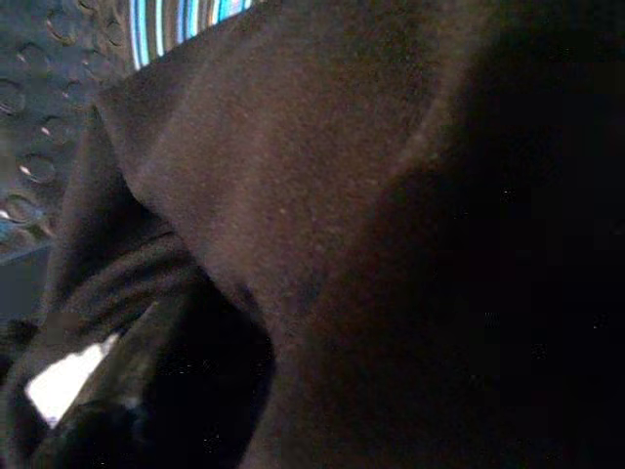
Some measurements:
Q: What's the depth to the spot at x=61, y=307 (cm)?
A: 9.1
Q: Ranking the spot at x=248, y=206 and the spot at x=164, y=262 by distance from the camera, which comes out farther?
A: spot at x=164, y=262
Q: Is the spot at x=169, y=236 less than 5 cm away from where the picture was taken? (Y/N)
A: N
Q: What's the depth to the spot at x=155, y=299 (cm)?
A: 7.8
Q: Is the spot at x=96, y=245 nearer to the camera than the spot at x=217, y=228, or the other way round?
A: spot at x=217, y=228
Q: how far away is the spot at x=155, y=299 from the spot at x=61, y=307
In cm, please.
A: 3.1
Q: I want to know how far the spot at x=164, y=262 is from the spot at x=169, y=236. In cm, please.
A: 0.6
Q: Using depth, how far is the spot at x=248, y=206 from the spot at x=217, y=228 (cm)?
A: 0.8
